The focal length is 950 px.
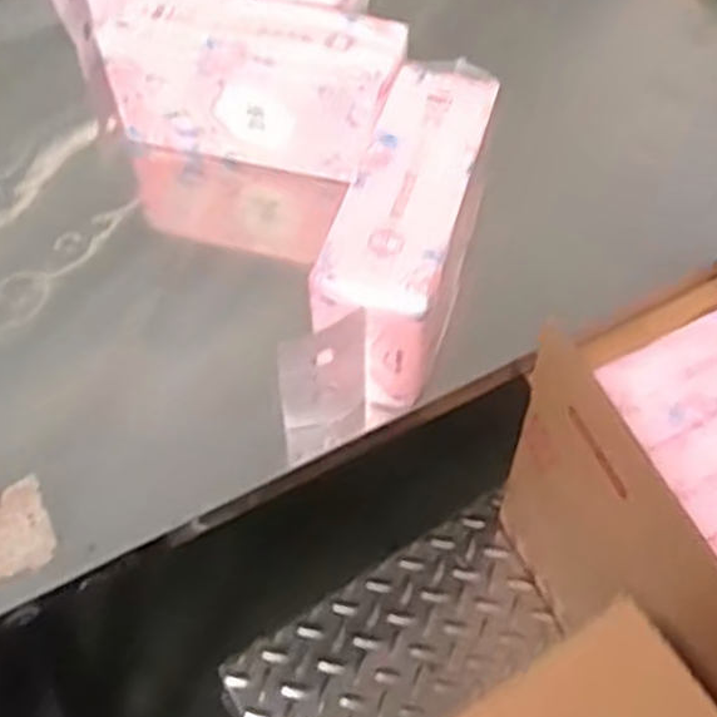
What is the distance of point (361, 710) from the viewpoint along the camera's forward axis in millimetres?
964

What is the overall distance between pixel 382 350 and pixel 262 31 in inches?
13.09

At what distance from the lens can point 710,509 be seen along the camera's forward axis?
0.767 m

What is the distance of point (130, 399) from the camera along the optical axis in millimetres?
794

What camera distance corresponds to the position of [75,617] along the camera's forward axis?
4.380 feet

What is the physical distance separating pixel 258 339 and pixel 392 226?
0.170 metres

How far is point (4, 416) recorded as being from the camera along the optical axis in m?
0.770

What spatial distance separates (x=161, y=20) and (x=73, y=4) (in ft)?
0.414

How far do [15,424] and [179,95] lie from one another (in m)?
0.321

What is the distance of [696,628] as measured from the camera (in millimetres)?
655

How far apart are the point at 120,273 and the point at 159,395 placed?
114mm

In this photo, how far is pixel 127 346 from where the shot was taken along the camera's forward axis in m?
0.809

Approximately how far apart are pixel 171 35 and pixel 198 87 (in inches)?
1.95

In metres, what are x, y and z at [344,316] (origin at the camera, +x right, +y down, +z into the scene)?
(-0.009, -0.031, 0.672)

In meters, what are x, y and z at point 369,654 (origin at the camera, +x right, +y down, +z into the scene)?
(0.014, 0.298, 0.989)

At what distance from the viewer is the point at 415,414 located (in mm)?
808

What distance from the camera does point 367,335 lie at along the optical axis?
698mm

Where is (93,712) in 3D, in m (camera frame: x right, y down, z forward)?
(-0.383, 0.514, 1.466)
